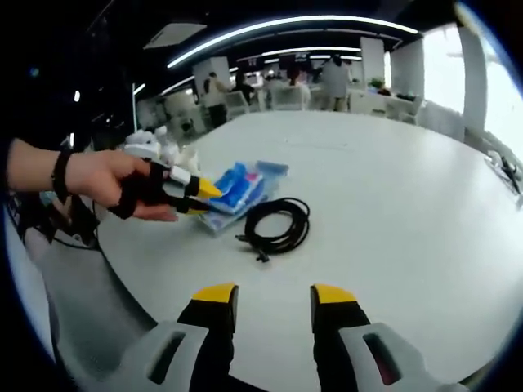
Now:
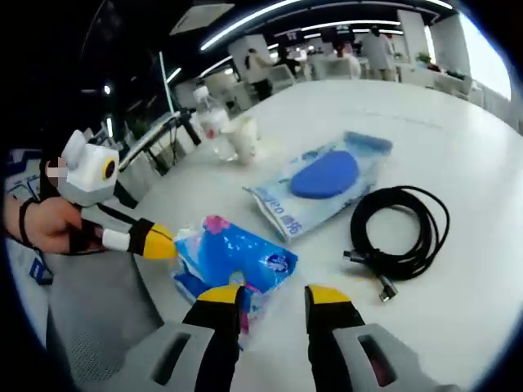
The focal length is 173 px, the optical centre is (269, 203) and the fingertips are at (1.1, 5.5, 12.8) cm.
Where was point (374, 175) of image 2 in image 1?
[268, 191]
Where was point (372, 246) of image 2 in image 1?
[255, 233]
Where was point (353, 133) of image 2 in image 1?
[261, 161]
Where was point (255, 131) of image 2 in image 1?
[197, 164]
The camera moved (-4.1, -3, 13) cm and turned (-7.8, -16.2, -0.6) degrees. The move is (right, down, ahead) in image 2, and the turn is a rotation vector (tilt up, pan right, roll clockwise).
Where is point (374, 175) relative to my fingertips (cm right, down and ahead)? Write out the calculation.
In image 1: (268, 191)
Lens distortion: too large to triangulate
Depth by eye ≈ 19.0 cm
Right of the camera ≈ 13.4 cm
Down from the camera ≈ -3.5 cm
Offset = (right, down, depth) - fingertips = (13.4, -3.5, 19.0) - (1.1, 5.5, 12.8) = (12.3, -9.0, 6.2) cm
Between the fingers? no
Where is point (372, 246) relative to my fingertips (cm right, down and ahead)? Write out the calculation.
In image 1: (255, 233)
Lens distortion: too large to triangulate
Depth by eye ≈ 13.3 cm
Right of the camera ≈ 9.2 cm
Down from the camera ≈ 3.8 cm
Offset = (right, down, depth) - fingertips = (9.2, 3.8, 13.3) - (1.1, 5.5, 12.8) = (8.1, -1.7, 0.5) cm
Between the fingers? no
